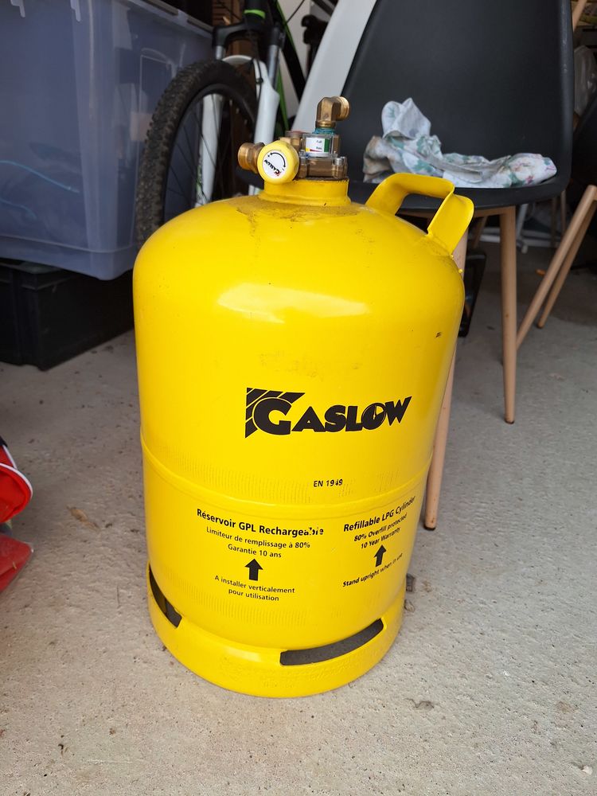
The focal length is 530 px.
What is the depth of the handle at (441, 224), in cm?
51.7
